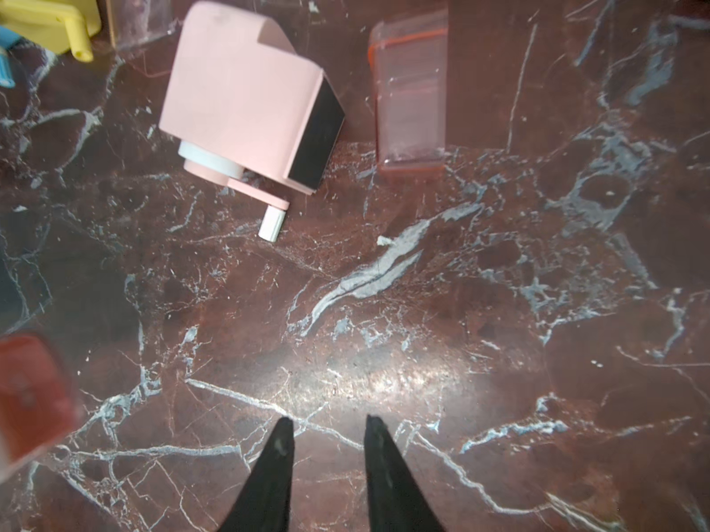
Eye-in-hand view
> Who's closer to the camera, the spot at <98, 154> or the spot at <514, 463>?
A) the spot at <98, 154>
B) the spot at <514, 463>
B)
> Give the depth of the spot at <257, 115> relative to the camera.
A) 0.605 meters
B) 1.298 meters
C) 0.132 meters
D) 0.282 meters
C)
> the camera and the spot at <537, 78> less than 0.08 meters apart?
A) Yes
B) No
B)
> Need depth of the spot at <581, 354> from the camera.
A) 0.320 meters
B) 0.171 meters
B)
> distance the spot at <680, 427> and the spot at <257, 115>
A) 0.251 meters
B) 0.176 meters
C) 0.086 meters
D) 0.123 meters
A)
> Along the viewing direction, how far away is the spot at <620, 472>?
A) 0.173 meters
B) 0.086 meters
A)
